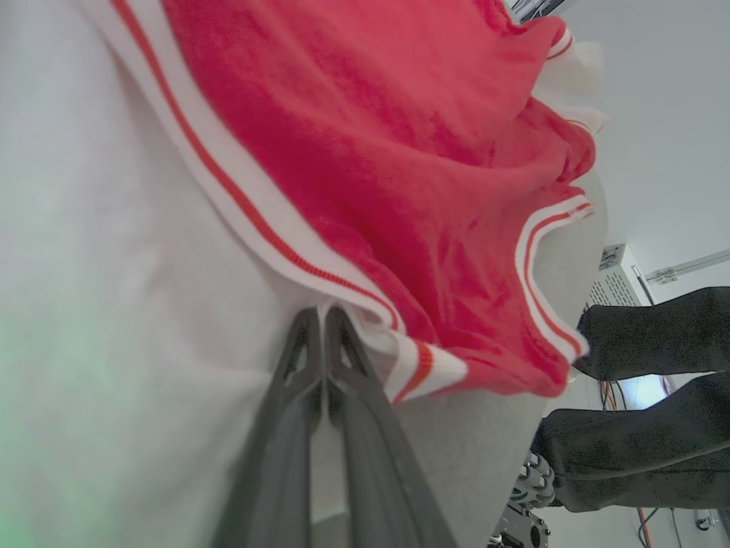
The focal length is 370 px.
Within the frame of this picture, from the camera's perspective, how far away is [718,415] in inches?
19.97

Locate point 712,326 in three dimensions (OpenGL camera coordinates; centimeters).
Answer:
(72.2, -11.0, -83.9)

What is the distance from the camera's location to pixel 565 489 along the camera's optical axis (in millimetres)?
584

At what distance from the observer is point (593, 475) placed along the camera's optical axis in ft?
1.847

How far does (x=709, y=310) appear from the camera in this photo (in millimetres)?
849

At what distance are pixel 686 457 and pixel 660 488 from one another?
0.209 ft

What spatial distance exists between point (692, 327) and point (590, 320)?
20.1cm

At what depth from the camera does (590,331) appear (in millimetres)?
999

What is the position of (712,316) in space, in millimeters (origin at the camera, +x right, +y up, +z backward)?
(725, -88, -841)

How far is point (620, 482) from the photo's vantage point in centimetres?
56.2

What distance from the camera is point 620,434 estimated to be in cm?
56.2

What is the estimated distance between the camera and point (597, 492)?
0.578 m

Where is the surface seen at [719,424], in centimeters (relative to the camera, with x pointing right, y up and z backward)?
(44.8, -19.0, -50.7)

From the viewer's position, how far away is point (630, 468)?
21.61 inches

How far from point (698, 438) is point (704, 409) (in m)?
0.038
